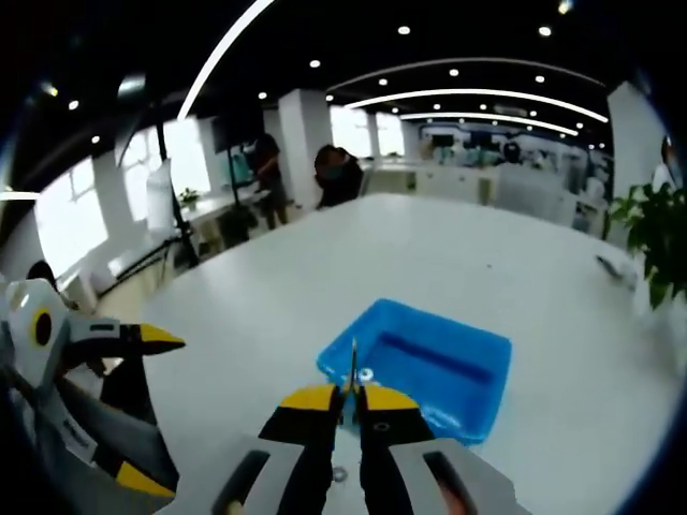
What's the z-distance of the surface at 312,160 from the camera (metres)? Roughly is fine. 3.5 m
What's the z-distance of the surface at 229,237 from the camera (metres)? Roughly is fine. 2.4 m
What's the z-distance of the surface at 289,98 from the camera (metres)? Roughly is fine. 2.9 m
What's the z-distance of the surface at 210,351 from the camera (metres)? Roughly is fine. 0.3 m
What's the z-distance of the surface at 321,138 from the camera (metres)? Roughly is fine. 3.4 m
